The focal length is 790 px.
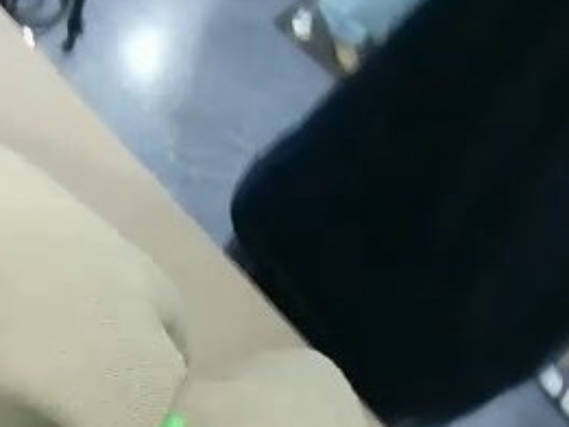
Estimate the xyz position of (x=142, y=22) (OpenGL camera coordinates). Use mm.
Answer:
(-379, 516, -2069)

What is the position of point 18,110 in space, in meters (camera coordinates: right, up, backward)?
(-0.237, 0.095, -0.679)

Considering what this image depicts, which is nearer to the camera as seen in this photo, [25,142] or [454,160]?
[454,160]

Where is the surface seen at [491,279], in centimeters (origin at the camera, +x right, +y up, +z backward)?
(16.8, -5.3, -62.6)

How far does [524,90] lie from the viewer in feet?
1.832

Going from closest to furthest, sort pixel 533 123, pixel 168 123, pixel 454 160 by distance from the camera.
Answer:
pixel 533 123, pixel 454 160, pixel 168 123

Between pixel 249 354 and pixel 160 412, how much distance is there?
0.537m

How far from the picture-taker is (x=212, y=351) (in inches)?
25.33

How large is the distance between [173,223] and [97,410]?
22.60 inches

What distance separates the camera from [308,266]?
0.757 meters

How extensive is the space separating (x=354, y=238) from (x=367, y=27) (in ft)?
5.424

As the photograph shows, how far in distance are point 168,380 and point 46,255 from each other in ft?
0.101

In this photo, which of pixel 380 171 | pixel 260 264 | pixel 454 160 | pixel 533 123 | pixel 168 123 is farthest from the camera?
pixel 168 123

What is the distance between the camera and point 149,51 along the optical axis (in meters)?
2.018

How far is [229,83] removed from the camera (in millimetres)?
2090

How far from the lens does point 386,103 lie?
0.648 meters

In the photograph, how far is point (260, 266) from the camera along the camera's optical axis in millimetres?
813

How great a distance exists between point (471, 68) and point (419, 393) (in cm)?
31.9

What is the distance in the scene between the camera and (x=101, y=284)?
138 millimetres

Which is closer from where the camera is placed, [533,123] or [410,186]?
[533,123]

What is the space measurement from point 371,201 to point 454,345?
147mm

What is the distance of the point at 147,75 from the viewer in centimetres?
197.5
